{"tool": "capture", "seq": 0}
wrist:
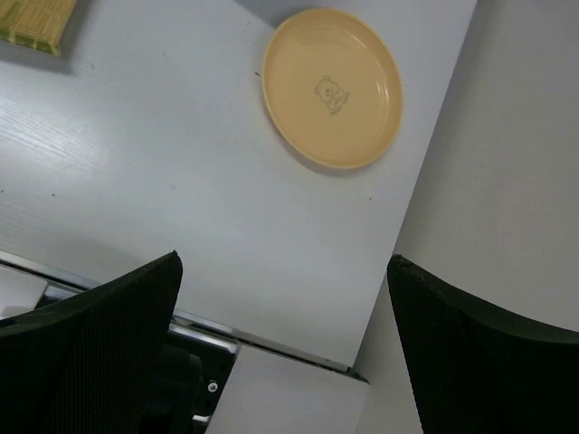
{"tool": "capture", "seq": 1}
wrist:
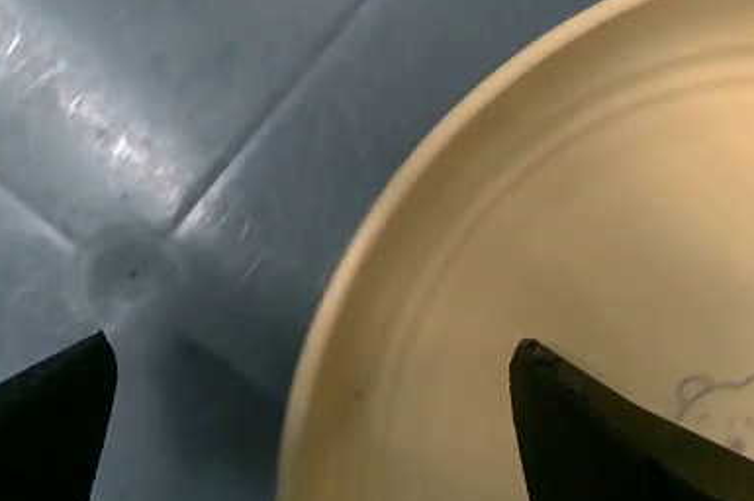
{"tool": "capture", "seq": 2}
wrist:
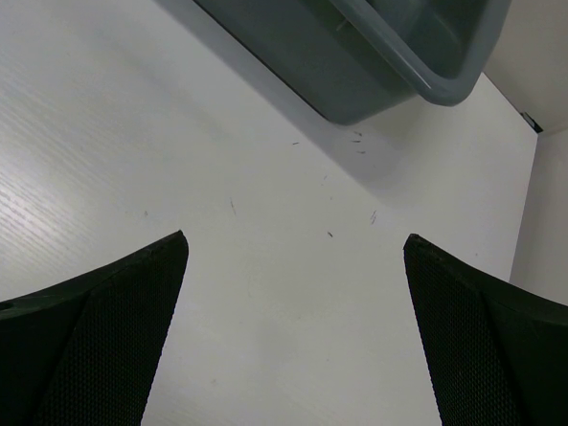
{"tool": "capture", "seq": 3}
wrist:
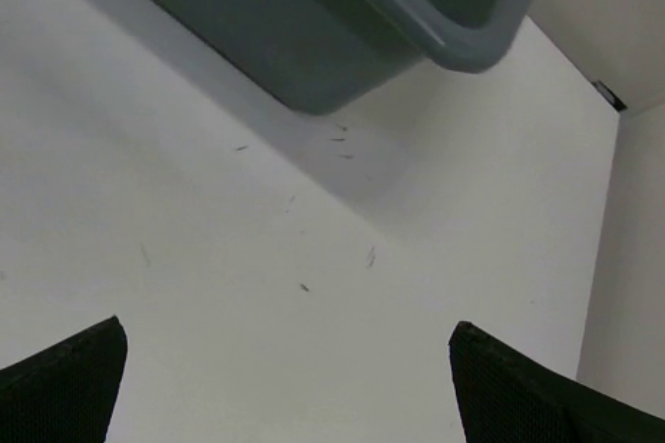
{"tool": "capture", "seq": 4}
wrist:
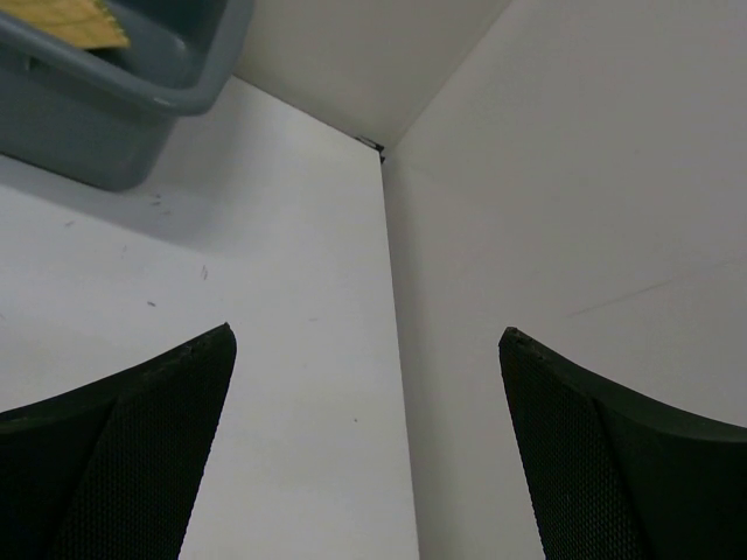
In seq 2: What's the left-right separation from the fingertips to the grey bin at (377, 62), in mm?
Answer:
59mm to the right
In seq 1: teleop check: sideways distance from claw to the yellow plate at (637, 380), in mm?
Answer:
68mm to the right
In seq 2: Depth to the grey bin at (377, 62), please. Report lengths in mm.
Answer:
Approximately 300mm
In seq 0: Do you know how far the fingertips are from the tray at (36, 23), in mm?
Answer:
Approximately 335mm
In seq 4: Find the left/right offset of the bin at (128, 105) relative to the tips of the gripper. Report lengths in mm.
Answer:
188mm to the left
